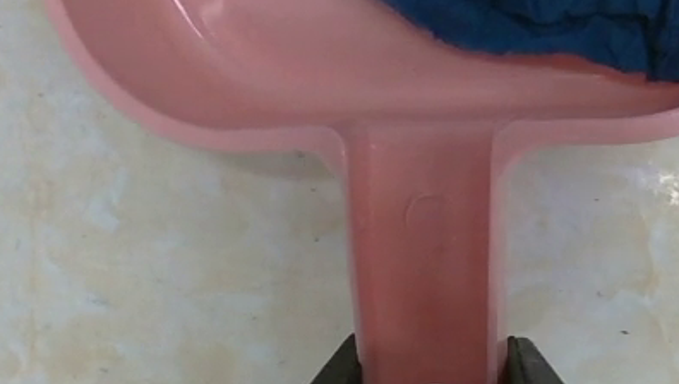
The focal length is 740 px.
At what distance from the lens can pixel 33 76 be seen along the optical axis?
0.191 meters

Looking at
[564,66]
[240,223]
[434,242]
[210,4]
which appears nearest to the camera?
[434,242]

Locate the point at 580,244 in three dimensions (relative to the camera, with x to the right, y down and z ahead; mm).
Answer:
(54, 12, 160)

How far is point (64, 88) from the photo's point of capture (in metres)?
0.189

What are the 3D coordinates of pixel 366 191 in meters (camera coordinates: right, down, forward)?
(0.004, 0.000, 0.115)

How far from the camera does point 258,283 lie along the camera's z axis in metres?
0.185

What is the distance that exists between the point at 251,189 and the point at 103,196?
39 mm

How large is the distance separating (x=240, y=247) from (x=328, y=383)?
0.073m

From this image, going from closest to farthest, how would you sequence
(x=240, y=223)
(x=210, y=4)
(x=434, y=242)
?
(x=434, y=242)
(x=210, y=4)
(x=240, y=223)

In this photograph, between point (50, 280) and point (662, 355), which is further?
point (50, 280)

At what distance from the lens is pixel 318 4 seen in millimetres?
156

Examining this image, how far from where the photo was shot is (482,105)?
0.145 m

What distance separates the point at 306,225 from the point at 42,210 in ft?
0.227

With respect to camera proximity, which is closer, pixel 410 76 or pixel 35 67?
pixel 410 76

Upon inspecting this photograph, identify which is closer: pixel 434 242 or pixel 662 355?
pixel 434 242

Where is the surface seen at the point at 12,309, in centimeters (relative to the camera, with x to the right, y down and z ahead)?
(-8.5, 3.2, 20.6)

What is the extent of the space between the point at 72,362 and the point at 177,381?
30 millimetres

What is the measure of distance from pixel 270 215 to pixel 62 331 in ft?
0.225

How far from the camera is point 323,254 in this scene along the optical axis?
17.8cm

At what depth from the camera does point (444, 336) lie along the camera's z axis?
0.118 m

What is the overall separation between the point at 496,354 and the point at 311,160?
2.86 inches

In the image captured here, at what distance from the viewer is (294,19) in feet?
0.516

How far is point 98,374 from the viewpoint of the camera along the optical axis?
0.666 ft
